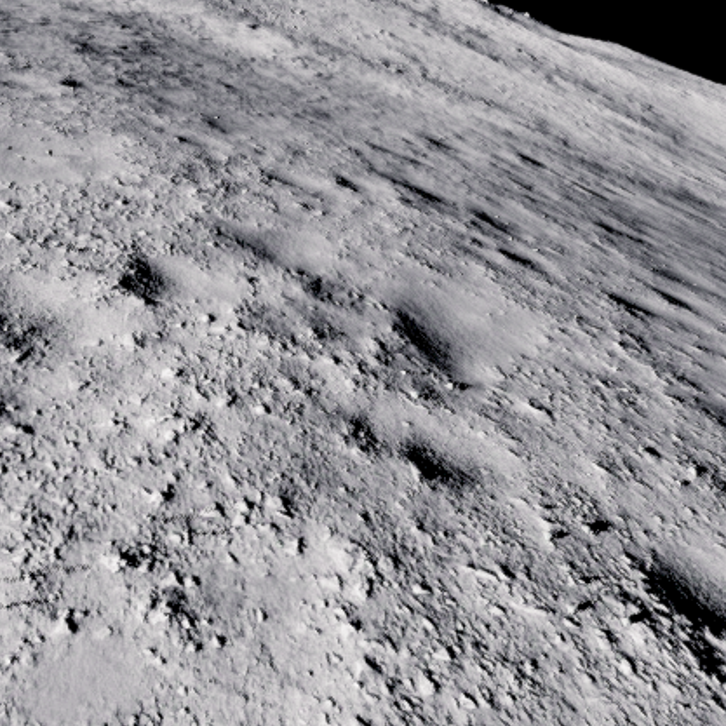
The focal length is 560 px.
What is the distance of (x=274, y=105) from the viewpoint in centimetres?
1103

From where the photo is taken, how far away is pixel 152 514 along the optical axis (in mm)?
2170

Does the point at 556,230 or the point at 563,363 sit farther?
the point at 556,230

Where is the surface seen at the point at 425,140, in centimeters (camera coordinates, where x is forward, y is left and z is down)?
(1275, -134, -475)

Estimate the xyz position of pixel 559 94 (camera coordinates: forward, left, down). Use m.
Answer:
(28.69, -9.39, -12.67)

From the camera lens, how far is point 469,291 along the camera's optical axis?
5.05 metres

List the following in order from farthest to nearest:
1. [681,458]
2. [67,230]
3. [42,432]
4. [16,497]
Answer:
1. [67,230]
2. [681,458]
3. [42,432]
4. [16,497]

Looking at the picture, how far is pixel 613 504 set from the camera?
117 inches

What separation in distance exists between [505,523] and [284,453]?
1116mm

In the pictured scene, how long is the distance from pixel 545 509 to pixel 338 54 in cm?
2278

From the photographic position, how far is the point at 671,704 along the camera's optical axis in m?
2.02

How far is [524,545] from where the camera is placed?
2535 millimetres

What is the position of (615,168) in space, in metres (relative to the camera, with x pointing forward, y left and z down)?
(17.70, -7.53, -5.72)

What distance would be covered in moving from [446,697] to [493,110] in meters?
22.0

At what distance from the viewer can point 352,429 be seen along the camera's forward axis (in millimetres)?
2954

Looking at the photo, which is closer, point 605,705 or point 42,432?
point 605,705

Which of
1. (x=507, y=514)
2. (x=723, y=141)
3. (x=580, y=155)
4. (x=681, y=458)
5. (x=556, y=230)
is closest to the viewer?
(x=507, y=514)

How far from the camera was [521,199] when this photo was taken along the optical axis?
970 centimetres

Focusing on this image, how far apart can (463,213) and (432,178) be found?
1.80 m

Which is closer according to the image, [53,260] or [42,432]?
[42,432]

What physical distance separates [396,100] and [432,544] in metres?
17.0

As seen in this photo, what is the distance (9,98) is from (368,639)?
7338 mm

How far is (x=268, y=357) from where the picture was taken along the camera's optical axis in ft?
11.0
